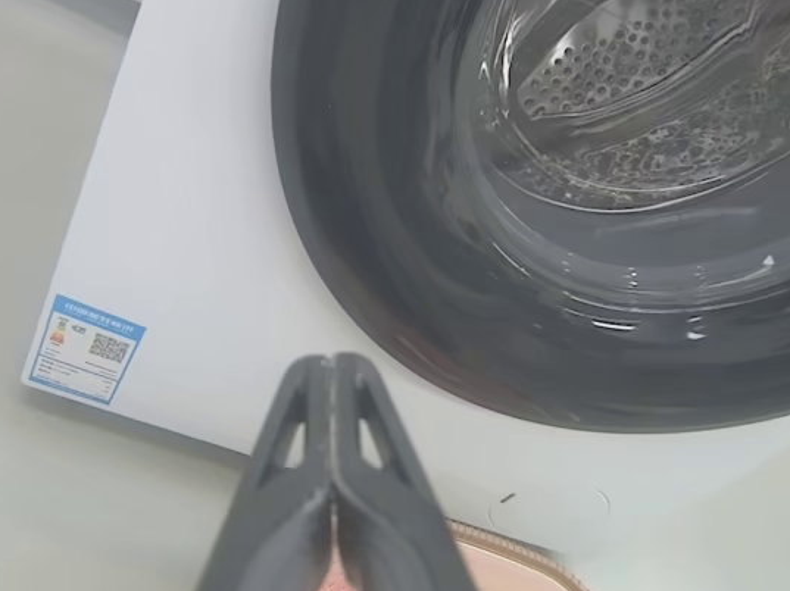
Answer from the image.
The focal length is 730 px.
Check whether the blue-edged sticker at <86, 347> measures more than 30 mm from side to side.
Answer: Yes.
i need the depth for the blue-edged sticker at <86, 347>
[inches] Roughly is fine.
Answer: 22 in.
